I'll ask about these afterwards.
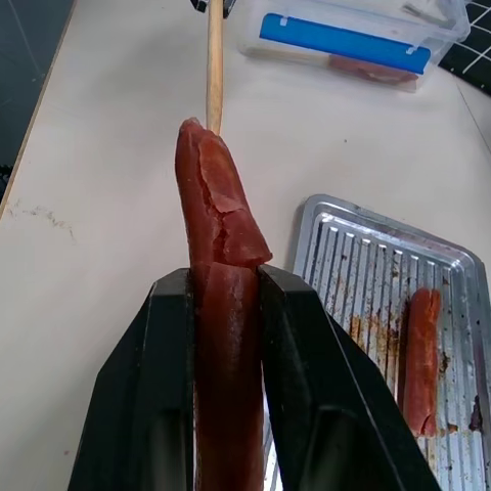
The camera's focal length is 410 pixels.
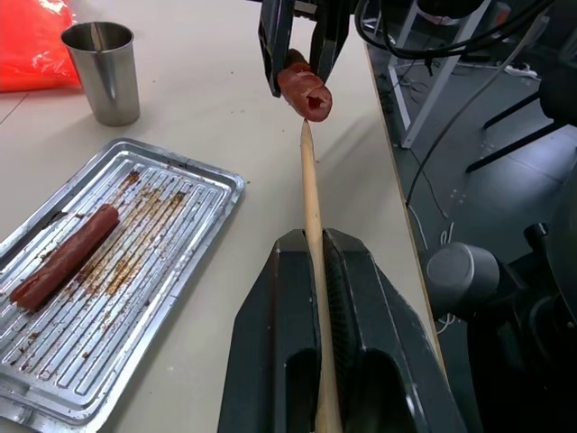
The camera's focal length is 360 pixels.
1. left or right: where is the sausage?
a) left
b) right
a)
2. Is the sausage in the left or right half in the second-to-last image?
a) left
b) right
b)
